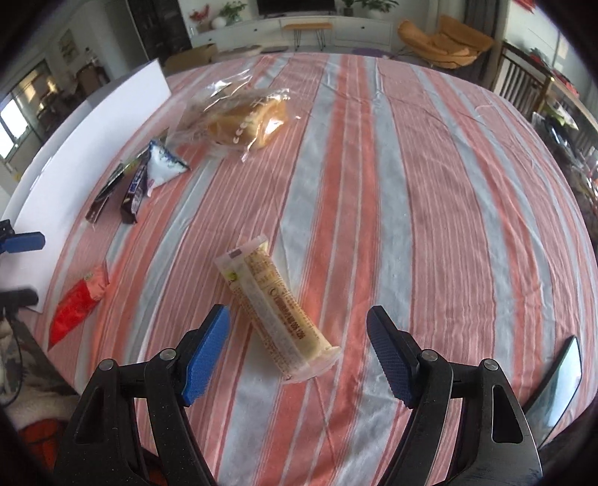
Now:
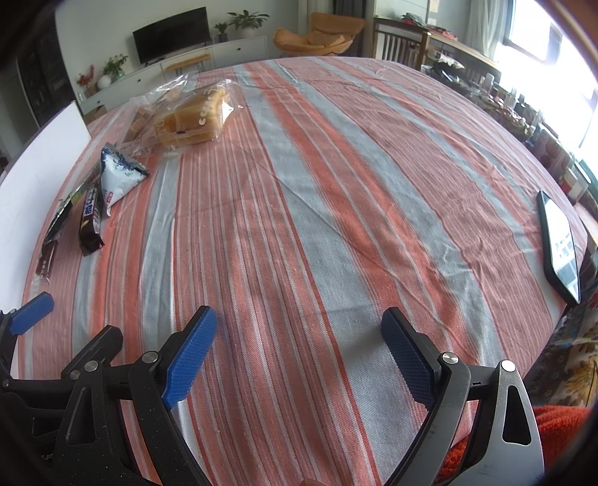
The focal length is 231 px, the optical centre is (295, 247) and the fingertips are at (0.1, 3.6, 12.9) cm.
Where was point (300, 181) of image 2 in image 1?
[297, 235]
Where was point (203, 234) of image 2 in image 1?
[200, 253]
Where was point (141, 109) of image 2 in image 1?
[196, 103]
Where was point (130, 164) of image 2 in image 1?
[175, 158]
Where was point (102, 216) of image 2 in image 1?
[144, 195]
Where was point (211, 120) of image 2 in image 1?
[249, 136]
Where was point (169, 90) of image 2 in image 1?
[230, 85]
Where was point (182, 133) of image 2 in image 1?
[220, 144]
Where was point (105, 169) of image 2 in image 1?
[151, 158]
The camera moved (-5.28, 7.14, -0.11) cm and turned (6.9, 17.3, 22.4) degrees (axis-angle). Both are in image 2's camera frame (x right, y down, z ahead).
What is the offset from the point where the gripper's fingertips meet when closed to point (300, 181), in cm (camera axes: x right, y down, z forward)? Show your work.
In image 1: (297, 235)
Lens distortion: small
Corrected for the turn = (297, 235) rotated by (-6.9, -17.3, -22.4) degrees = (227, 277)
Disparity in y = 277 - 181 = 96 px
Pixels from centre = 277 - 247 = 30 px
Depth = (focal length * move down - pixels from centre * move ahead) / disparity = (231 * 7.14 - 30 * (-0.11)) / 96 = (1649.34 - (-3.3)) / 96 = 1652.64 / 96 = 17.2 cm
Right of the camera = (x - centre x) * depth / focal length = (300 - 295) * 17.2 / 231 = 0.4 cm
Down from the camera = (y - centre y) * depth / focal length = (181 - 247) * 17.2 / 231 = -4.9 cm
Offset = (right, down, depth) - fingertips = (0.4, -4.9, 17.2) - (0.1, 3.6, 12.9) = (0.3, -8.5, 4.3) cm
Would the fingertips close on that exact spot? no
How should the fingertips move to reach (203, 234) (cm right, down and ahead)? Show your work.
In image 1: (200, 253)
Lens distortion: small
Corrected for the turn = (200, 253) rotated by (-6.9, -17.3, -22.4) degrees = (121, 344)
Disparity in y = 344 - 234 = 110 px
Pixels from centre = 344 - 247 = 97 px
Depth = (focal length * move down - pixels from centre * move ahead) / disparity = (231 * 7.14 - 97 * (-0.11)) / 110 = (1649.34 - (-10.67)) / 110 = 1660.01 / 110 = 15.1 cm
Right of the camera ~ -6.4 cm
Down from the camera ~ -0.9 cm
Offset = (right, down, depth) - fingertips = (-6.4, -0.9, 15.1) - (0.1, 3.6, 12.9) = (-6.5, -4.5, 2.2) cm
Would the fingertips close on that exact spot? no
